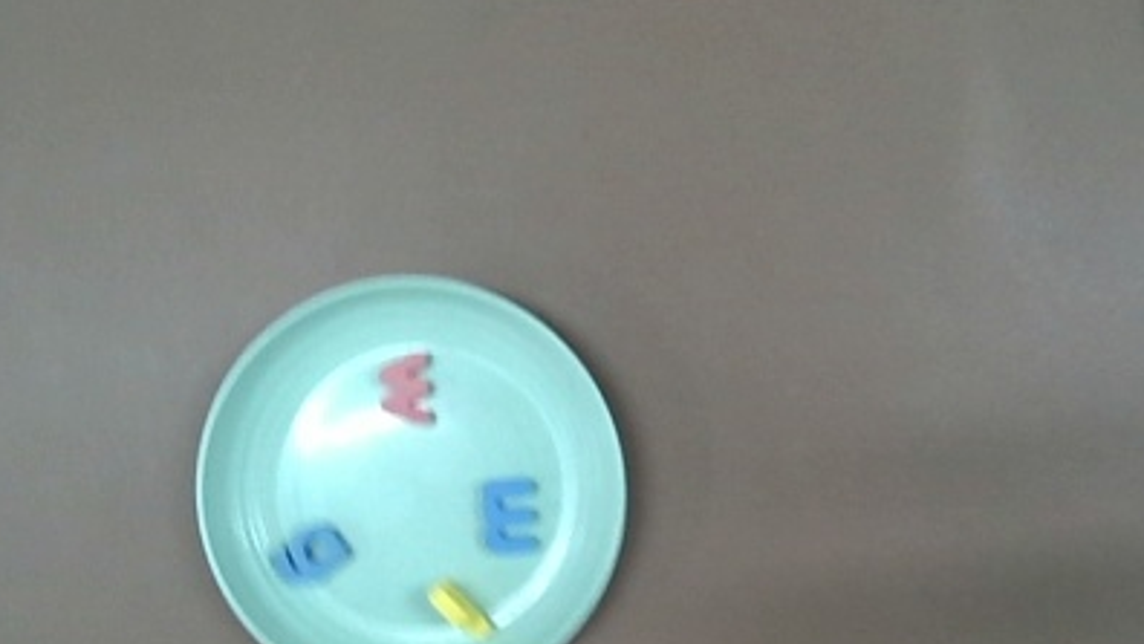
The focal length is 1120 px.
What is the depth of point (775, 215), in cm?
54.5
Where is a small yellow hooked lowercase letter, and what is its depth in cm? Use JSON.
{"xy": [457, 607], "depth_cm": 53.4}
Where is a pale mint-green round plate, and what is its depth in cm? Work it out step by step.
Pixel: (414, 489)
Edge pixels: (197, 492), (625, 492)
Span in pixels = 625 − 197 = 428 px
Actual span ≈ 20.0 cm
Distance from the camera = focal length × actual span / span in pixels = 1120 × 20.0 / 428 = 52.3 cm
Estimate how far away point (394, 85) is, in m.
0.536
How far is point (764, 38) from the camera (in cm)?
54.1
